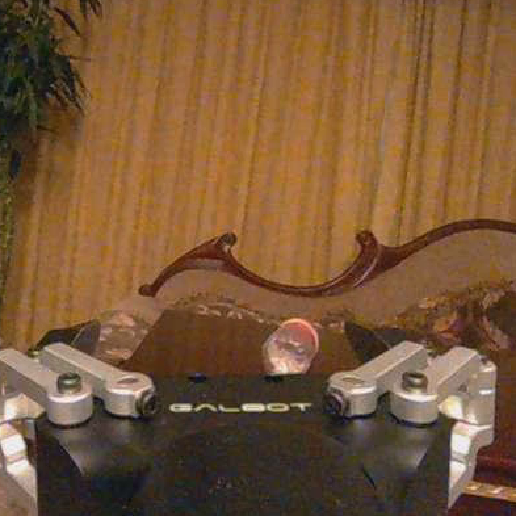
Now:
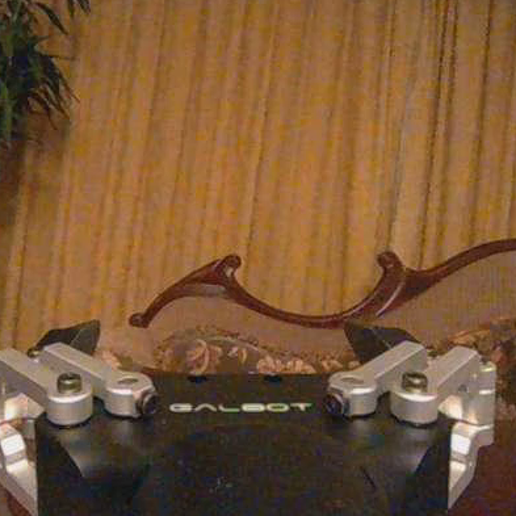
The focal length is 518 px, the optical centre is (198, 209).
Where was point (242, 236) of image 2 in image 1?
[238, 217]
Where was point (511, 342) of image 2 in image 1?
[465, 306]
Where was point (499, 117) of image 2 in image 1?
[470, 110]
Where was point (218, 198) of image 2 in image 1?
[216, 183]
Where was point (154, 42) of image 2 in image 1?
[158, 41]
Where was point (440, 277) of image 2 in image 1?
[410, 252]
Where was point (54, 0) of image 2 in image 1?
[69, 5]
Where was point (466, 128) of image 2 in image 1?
[440, 120]
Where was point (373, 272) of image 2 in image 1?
[353, 248]
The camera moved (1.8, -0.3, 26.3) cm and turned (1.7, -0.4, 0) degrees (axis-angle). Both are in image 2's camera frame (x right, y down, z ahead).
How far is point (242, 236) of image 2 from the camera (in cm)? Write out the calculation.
Same point in image 1: (238, 217)
Lens distortion: small
Without the rotation = (238, 217) rotated by (-1.7, 0.4, 0) degrees = (242, 232)
Shift in y = 232 − 236 = -4 px, too small to triangulate
Estimated depth ≈ 240.0 cm
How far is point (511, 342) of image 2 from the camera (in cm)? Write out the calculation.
Same point in image 1: (465, 306)
Lens distortion: small
Without the rotation = (465, 306) rotated by (-1.7, 0.4, 0) degrees = (471, 322)
Shift in x = 471 − 511 = -40 px
Pixels from centre = 471 − 198 = 273 px
Depth = (focal length × move right − pixels from centre × move ahead) / shift = (518 × 1.8 − 273 × 26.3) / (-40) = (932.4 − 7179.9) / (-40) = -6247.5 / (-40) = 156.2 cm
